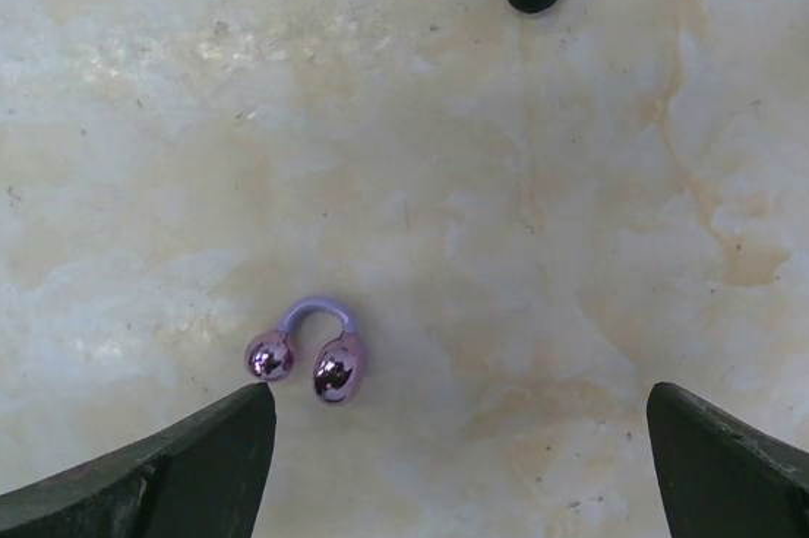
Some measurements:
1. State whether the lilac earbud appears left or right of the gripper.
left
